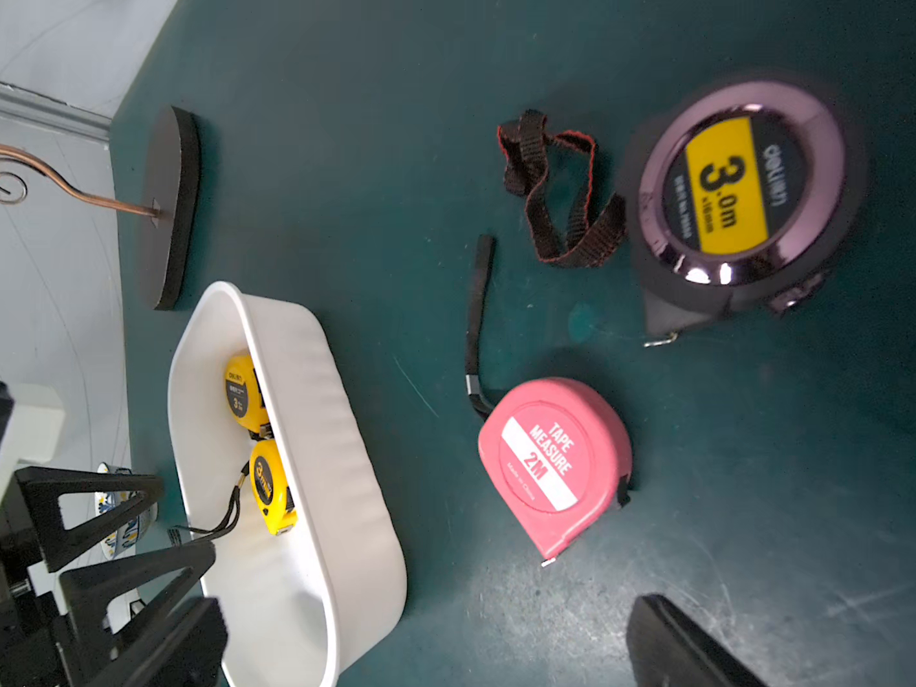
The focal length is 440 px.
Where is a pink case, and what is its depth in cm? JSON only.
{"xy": [555, 446], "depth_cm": 17.6}
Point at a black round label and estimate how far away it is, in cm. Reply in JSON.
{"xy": [736, 176], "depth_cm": 12.2}
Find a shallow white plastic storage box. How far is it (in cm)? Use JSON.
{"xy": [283, 577], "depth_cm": 35.2}
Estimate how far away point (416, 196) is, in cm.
25.2
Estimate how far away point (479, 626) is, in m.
0.23
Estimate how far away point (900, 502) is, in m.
0.12
